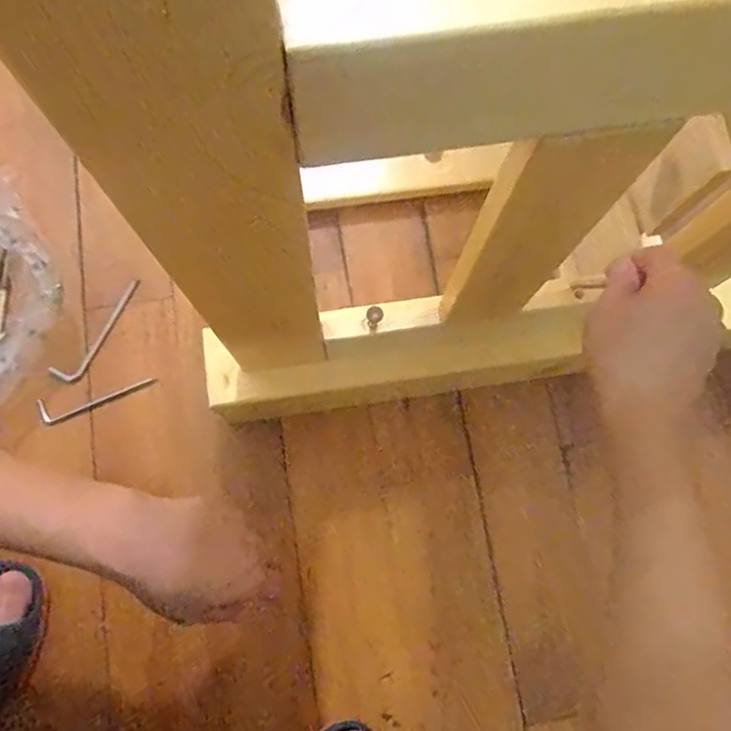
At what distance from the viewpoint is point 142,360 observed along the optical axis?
0.59 metres

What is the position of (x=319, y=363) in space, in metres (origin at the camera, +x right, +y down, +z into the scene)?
(-0.038, -0.002, 0.489)

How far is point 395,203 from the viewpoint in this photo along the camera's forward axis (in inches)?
24.76

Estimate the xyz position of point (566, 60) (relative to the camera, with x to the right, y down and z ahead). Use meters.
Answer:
(0.061, -0.092, 0.181)

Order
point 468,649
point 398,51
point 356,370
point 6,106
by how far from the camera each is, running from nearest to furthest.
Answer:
point 398,51
point 356,370
point 468,649
point 6,106

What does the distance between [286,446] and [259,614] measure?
0.15 meters

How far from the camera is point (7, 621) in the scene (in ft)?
1.69

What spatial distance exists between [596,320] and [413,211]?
318 mm

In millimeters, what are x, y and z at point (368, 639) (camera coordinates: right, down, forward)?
(3, 249, 548)

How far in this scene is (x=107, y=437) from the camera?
0.58 meters

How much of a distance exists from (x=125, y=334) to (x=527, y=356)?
38.3cm

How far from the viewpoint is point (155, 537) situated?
1.165 ft

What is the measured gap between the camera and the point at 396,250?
63.3 centimetres

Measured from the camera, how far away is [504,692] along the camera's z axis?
52.8 centimetres

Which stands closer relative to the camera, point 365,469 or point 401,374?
point 401,374

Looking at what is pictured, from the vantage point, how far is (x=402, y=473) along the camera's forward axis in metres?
0.58

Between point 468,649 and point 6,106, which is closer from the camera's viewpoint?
point 468,649

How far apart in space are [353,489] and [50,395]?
306 mm

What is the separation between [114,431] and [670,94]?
0.54 m

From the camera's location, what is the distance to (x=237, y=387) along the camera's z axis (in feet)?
1.59

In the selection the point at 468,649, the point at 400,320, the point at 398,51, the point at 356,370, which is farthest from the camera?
the point at 468,649

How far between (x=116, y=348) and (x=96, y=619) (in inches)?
9.79

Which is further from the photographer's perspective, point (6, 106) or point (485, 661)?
point (6, 106)
